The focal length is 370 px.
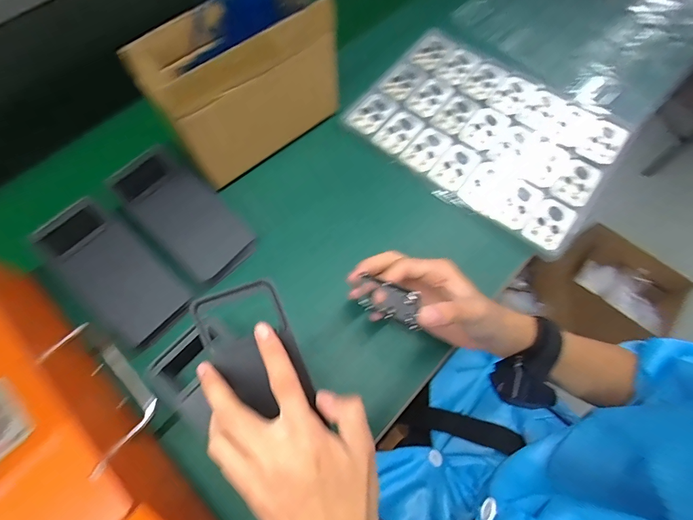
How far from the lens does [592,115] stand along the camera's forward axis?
0.497m

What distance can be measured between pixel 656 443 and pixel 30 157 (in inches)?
42.17

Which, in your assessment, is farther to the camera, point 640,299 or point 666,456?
point 640,299

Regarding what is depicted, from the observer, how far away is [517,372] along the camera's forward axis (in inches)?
13.41

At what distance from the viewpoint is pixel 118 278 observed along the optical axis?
1.238 feet

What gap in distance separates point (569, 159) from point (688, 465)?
14.17 inches

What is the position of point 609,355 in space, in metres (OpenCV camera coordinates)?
(0.275, 0.100, 0.382)

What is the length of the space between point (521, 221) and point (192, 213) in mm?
384

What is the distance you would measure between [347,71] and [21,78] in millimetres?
731

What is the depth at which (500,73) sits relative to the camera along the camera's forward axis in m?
0.511

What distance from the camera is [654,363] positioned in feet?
1.221

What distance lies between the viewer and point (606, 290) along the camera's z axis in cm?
110.6

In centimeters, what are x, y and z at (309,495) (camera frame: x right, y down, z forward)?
(-2.3, 14.7, 22.8)

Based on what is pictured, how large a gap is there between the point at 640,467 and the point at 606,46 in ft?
1.975

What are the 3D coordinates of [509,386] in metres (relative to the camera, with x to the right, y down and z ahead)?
(0.151, 0.117, 0.337)

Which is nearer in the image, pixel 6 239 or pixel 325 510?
pixel 325 510

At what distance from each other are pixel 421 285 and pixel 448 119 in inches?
10.47

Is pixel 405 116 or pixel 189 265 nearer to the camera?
pixel 189 265

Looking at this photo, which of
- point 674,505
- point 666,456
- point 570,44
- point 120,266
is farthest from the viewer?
point 570,44

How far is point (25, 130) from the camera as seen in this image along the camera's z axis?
2.440 feet

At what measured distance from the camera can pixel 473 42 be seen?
589 mm

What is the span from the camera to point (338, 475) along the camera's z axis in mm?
235

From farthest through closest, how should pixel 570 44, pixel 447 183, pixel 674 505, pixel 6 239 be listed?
pixel 570 44 → pixel 6 239 → pixel 447 183 → pixel 674 505
